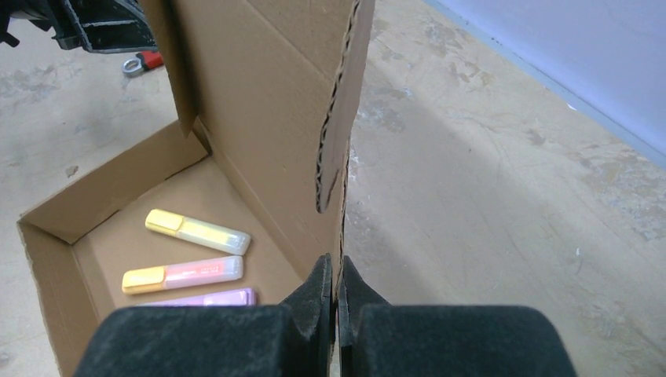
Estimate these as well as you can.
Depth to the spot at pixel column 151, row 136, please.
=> The spot at pixel column 151, row 136 has a depth from the camera of 0.351 m.
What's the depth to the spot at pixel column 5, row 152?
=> Relative to the camera, the spot at pixel column 5, row 152 sits at a depth of 0.444 m.
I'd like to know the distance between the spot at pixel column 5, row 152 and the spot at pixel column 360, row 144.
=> In the real scene, the spot at pixel column 5, row 152 and the spot at pixel column 360, row 144 are separated by 0.466 m, point to point.
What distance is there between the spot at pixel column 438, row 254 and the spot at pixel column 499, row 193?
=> distance from the spot at pixel column 438, row 254 to the spot at pixel column 499, row 193 is roughly 0.097 m
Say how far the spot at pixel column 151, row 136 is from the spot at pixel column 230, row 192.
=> The straight-line distance between the spot at pixel column 151, row 136 and the spot at pixel column 230, row 192 is 0.098 m.
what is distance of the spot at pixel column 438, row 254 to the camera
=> From where the picture was taken, the spot at pixel column 438, row 254 is about 0.332 m away.
